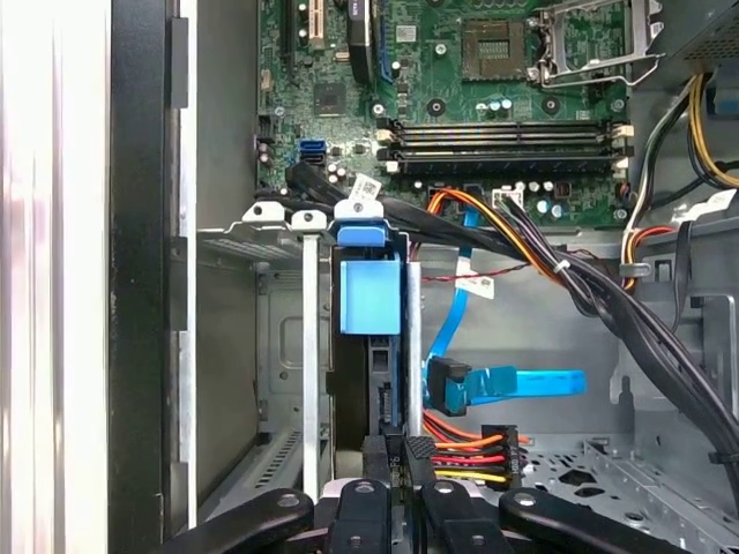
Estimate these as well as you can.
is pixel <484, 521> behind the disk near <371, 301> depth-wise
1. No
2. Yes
1. No
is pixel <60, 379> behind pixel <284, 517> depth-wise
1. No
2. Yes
2. Yes
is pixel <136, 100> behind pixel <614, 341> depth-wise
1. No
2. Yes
1. No
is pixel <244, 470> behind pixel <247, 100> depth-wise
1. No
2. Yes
1. No
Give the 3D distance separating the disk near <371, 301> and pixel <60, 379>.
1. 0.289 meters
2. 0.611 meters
1. 0.289 meters
